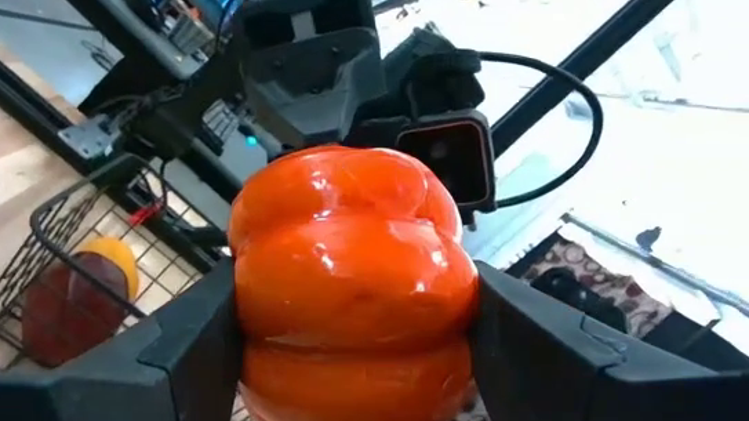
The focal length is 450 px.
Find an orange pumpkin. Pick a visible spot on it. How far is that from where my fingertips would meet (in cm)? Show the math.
Where the fingertips would meet: at (354, 278), depth ≈ 11.0 cm
Orange pumpkin: at (356, 273), depth ≈ 8.1 cm
Ahead = object depth − fingertip depth = 8.1 − 11.0 = -2.9 cm
Right of the fingertips ≈ -0.2 cm
Down from the fingertips ≈ -0.6 cm
Straight-line distance = √(ahead² + right² + down²) = √((-2.9)² + (-0.2)² + (-0.6)²) = 3.0 cm
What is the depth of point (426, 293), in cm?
8.2
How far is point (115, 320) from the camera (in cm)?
34.4
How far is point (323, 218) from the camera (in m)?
0.089
